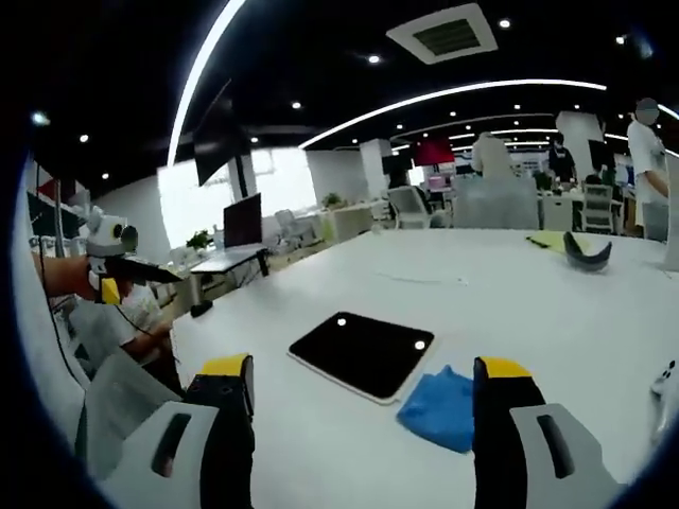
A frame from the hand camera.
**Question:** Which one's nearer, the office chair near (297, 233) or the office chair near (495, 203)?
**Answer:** The office chair near (495, 203) is the nearer one.

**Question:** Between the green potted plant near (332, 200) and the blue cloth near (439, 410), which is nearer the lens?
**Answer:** The blue cloth is nearer the lens.

